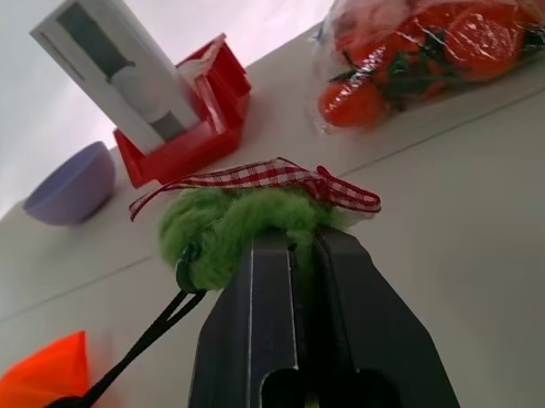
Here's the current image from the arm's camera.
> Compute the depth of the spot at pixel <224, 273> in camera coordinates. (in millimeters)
97 millimeters
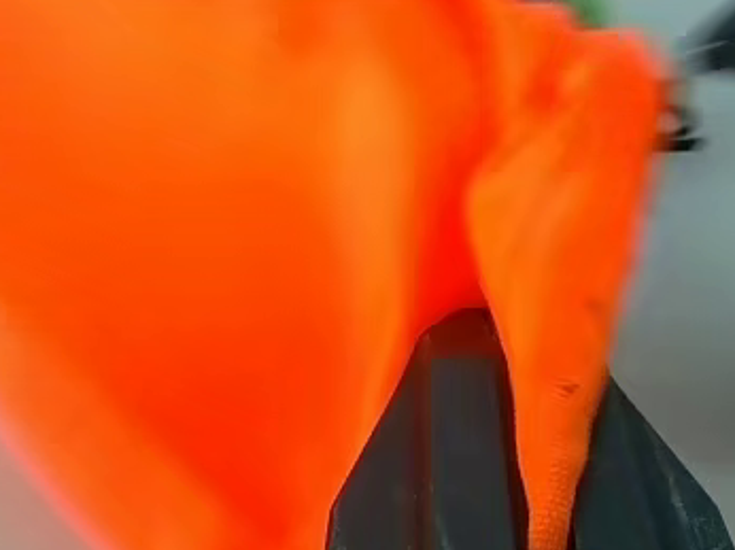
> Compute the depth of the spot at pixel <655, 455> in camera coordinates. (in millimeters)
66 millimeters
